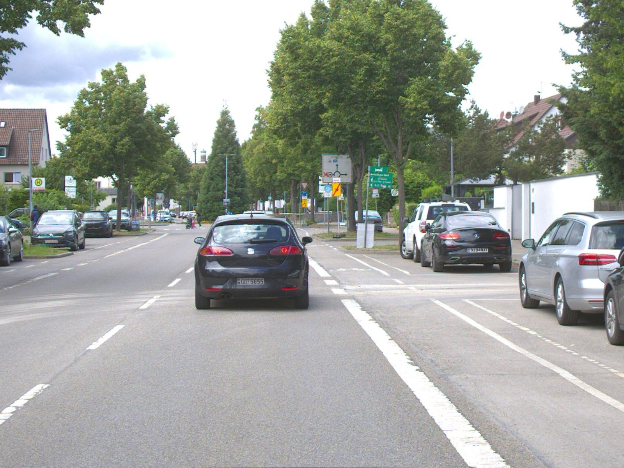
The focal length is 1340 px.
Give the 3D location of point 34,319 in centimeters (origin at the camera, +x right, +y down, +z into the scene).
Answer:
(-392, 120, 1890)

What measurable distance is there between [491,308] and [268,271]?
12.0 ft

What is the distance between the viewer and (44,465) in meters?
8.02

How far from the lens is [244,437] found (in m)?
9.03

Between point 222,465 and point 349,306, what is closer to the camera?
point 222,465

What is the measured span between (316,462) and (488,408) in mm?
2603

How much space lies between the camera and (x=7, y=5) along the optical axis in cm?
2891

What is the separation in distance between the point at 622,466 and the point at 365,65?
37221 millimetres

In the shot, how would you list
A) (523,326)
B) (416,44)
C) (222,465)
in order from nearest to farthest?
(222,465), (523,326), (416,44)

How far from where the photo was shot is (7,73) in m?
31.2

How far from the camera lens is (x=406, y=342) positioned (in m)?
15.4

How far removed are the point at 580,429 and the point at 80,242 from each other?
4399cm

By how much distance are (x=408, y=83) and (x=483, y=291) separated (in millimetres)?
22829

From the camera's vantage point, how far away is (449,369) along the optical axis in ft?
42.3

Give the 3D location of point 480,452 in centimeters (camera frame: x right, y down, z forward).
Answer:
(107, 138, 848)

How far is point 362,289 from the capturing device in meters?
25.2

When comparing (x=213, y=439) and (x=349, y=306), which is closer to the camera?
(x=213, y=439)

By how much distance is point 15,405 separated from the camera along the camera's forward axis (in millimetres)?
10535

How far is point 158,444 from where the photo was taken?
8.79 meters

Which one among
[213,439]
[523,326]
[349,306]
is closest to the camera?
[213,439]

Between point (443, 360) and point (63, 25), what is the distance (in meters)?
17.9

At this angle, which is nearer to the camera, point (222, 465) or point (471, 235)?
point (222, 465)

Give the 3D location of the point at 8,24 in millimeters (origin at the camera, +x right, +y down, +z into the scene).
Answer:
(-7144, -4890, 31350)
